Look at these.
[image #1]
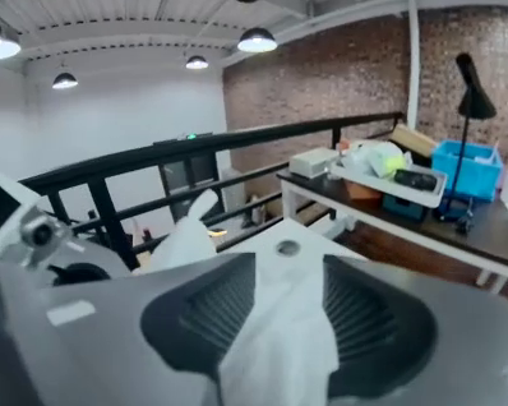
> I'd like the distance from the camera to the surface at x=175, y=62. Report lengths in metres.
4.44 metres
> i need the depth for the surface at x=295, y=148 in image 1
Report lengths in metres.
3.84 metres
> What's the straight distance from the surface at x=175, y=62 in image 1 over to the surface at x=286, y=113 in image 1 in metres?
3.71 metres
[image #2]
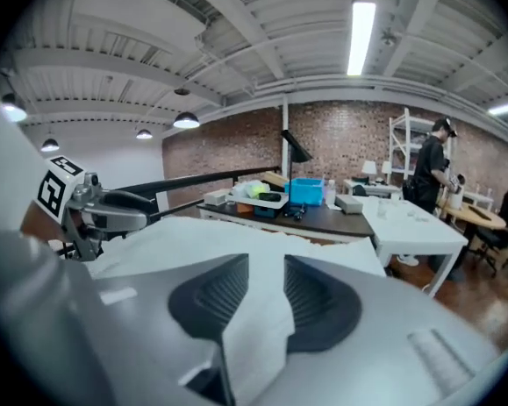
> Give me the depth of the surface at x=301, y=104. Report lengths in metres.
2.22 metres
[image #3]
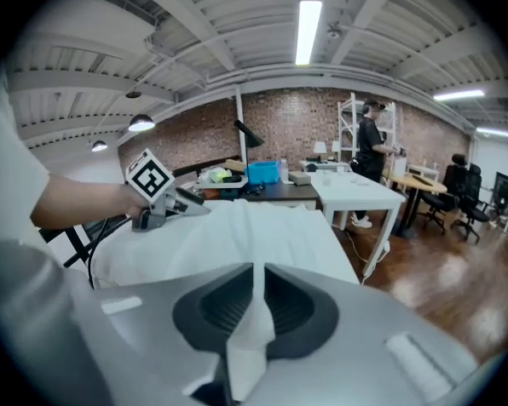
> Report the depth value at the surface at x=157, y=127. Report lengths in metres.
3.04 metres
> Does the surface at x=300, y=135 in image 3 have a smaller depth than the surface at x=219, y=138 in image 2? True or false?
True
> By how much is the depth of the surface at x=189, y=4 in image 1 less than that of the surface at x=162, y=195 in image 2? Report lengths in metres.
3.35 metres
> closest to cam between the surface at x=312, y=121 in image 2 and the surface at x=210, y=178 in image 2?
The surface at x=210, y=178 in image 2
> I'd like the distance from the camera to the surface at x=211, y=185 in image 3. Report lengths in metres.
0.86 metres
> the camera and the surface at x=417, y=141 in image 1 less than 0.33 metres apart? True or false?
False
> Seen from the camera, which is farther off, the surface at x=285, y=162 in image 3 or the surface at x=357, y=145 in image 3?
The surface at x=357, y=145 in image 3
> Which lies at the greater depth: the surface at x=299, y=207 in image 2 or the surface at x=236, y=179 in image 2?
The surface at x=236, y=179 in image 2
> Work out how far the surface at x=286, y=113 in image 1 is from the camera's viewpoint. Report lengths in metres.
3.68 metres
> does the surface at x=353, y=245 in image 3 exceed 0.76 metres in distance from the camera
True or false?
True
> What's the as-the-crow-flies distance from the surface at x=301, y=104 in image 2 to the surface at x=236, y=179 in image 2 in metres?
2.23 metres
